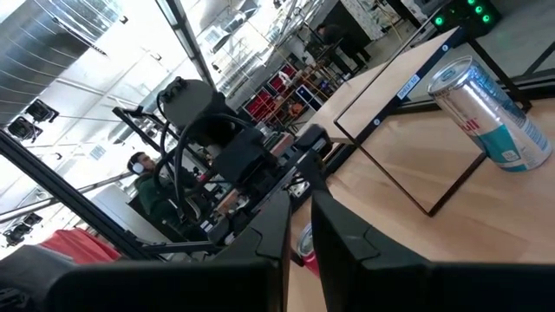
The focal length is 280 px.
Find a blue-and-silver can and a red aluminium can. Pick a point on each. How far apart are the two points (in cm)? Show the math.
Blue-and-silver can: at (466, 94), depth ≈ 28.1 cm
Red aluminium can: at (305, 248), depth ≈ 29.0 cm
Gap in the image plane ≈ 22.5 cm
Depth gap = 29.0 − 28.1 = 0.9 cm
Distance = √(gap in the image plane² + depth gap²) = √(22.5² + 0.9²) = 22.5 cm
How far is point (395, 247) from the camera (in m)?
0.062
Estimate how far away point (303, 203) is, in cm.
76.5
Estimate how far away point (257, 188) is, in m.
0.321
